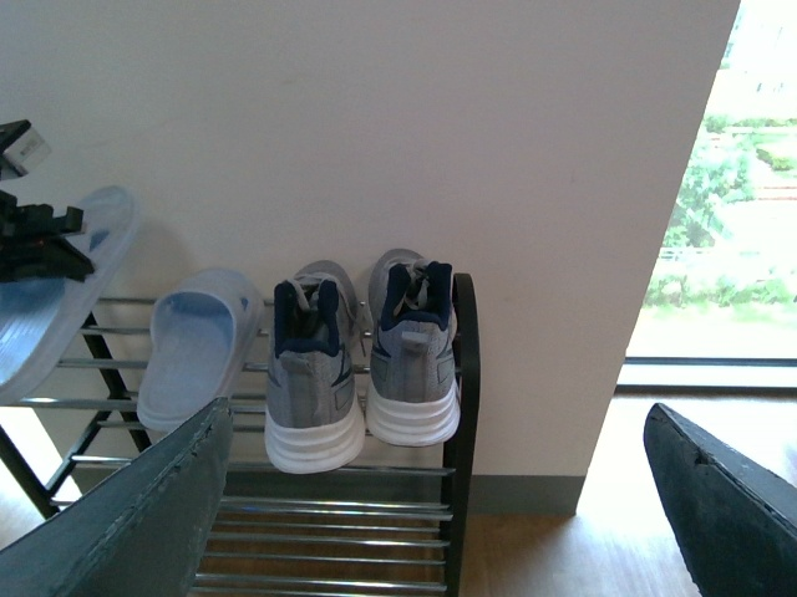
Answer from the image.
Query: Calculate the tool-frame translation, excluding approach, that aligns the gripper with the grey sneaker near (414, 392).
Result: You'd move 0.4 cm right and 19.5 cm down.
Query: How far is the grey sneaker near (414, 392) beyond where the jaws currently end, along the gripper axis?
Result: Roughly 23.8 cm ahead of the tips.
